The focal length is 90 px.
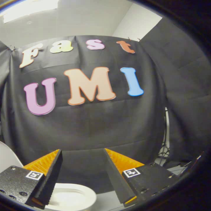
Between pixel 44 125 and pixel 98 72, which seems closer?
pixel 44 125

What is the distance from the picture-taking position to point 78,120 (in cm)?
63.0

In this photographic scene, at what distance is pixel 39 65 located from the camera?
632mm

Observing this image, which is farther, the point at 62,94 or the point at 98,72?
the point at 98,72

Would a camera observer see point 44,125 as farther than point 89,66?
No

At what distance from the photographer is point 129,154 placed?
652 mm

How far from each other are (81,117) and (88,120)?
55mm

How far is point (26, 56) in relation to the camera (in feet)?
1.982

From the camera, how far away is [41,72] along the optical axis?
2.059ft

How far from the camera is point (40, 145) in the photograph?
0.516 meters

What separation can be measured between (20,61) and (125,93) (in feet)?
3.778

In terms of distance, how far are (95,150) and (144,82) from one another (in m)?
0.784

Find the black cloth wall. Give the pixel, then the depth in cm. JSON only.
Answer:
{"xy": [83, 129], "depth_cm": 62.3}

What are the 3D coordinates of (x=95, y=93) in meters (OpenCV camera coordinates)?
(-0.073, -0.101, 0.697)

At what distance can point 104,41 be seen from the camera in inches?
33.43

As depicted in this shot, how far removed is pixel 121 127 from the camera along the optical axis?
68.3 cm

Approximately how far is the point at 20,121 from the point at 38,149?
30.0 cm

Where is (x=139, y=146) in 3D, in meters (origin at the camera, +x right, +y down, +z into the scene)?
(0.303, 0.379, 0.686)
